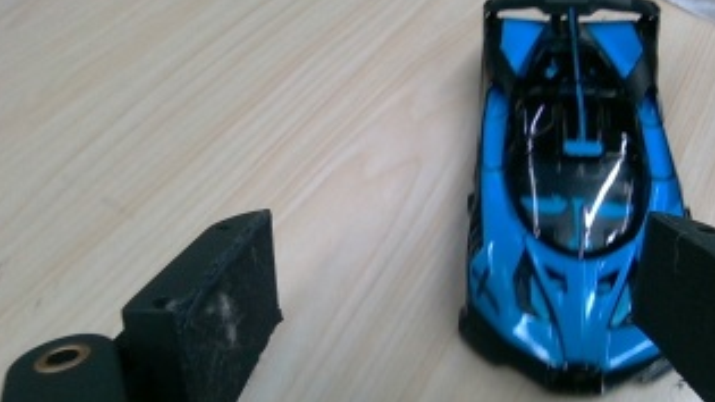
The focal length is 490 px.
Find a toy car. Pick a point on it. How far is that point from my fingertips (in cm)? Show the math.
Where the fingertips would meet: at (455, 239), depth ≈ 11.4 cm
Toy car: at (575, 176), depth ≈ 15.3 cm
Forward = object depth − fingertip depth = 15.3 − 11.4 = 3.9 cm
Right of the fingertips ≈ 4.1 cm
Down from the fingertips ≈ -1.7 cm
Straight-line distance = √(forward² + right² + down²) = √(3.9² + 4.1² + (-1.7)²) = 5.9 cm
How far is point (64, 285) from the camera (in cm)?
17.6
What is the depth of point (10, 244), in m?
0.189
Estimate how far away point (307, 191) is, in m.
0.192
